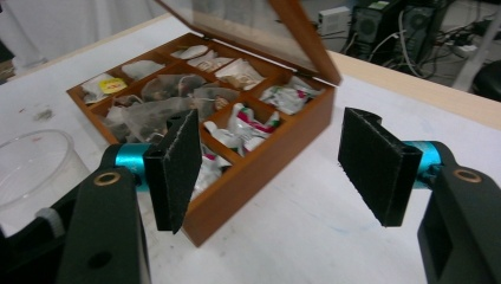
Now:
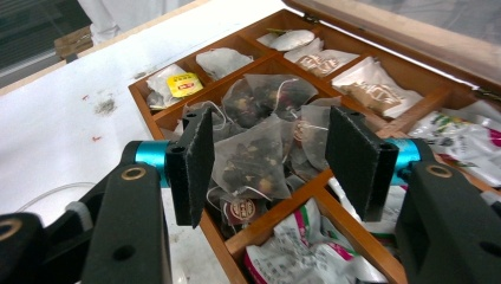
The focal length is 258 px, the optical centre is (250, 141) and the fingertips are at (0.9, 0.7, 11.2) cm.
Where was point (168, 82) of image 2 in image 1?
[100, 84]
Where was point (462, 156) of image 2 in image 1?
[281, 104]
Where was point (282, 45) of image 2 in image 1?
[185, 55]
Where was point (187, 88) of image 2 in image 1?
[115, 87]
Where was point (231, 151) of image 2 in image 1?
[145, 119]
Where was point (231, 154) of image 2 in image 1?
[145, 120]
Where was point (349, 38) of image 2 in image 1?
[230, 49]
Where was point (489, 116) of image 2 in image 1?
[299, 84]
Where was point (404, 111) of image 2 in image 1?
[254, 86]
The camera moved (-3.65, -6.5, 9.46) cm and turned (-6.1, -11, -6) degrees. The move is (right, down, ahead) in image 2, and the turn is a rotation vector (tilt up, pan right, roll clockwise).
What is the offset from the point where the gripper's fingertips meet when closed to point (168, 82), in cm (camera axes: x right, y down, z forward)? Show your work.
In image 1: (100, 84)
Lens distortion: small
Corrected for the turn = (100, 84) rotated by (6.1, 11, 6) degrees = (164, 48)
Shift in y = 48 - 82 = -34 px
Pixels from centre = 48 - 141 = -93 px
Depth = (focal length * move down - pixels from centre * move ahead) / shift = (258 * (-6.5) - (-93) * 9.46) / (-34) = (-1677 - (-879.78)) / (-34) = -797.22 / (-34) = 23.4 cm
Right of the camera = (x - centre x) * depth / focal length = (168 - 250) * 23.4 / 258 = -7.4 cm
Down from the camera = (y - centre y) * depth / focal length = (82 - 141) * 23.4 / 258 = -5.4 cm
From the fingertips = (right, down, depth) - fingertips = (-7.4, -5.4, 23.4) - (0.9, 0.7, 11.2) = (-8.3, -6.1, 12.2) cm
Would closing now pinch that exact spot? no
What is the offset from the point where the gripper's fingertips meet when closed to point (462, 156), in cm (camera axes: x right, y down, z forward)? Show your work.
In image 1: (281, 104)
Lens distortion: small
Corrected for the turn = (281, 104) rotated by (6.1, 11, 6) degrees = (340, 79)
Shift in x = 340 - 462 = -122 px
Pixels from centre = 340 - 250 = 90 px
Depth = (focal length * move right - pixels from centre * move ahead) / shift = (258 * (-3.65) - 90 * 9.46) / (-122) = (-941.7 - 851.4) / (-122) = -1793.1 / (-122) = 14.7 cm
Right of the camera = (x - centre x) * depth / focal length = (462 - 250) * 14.7 / 258 = 12.1 cm
Down from the camera = (y - centre y) * depth / focal length = (156 - 141) * 14.7 / 258 = 0.9 cm
From the fingertips = (right, down, depth) - fingertips = (12.1, 0.9, 14.7) - (0.9, 0.7, 11.2) = (11.2, 0.2, 3.5) cm
Would closing now pinch that exact spot? no
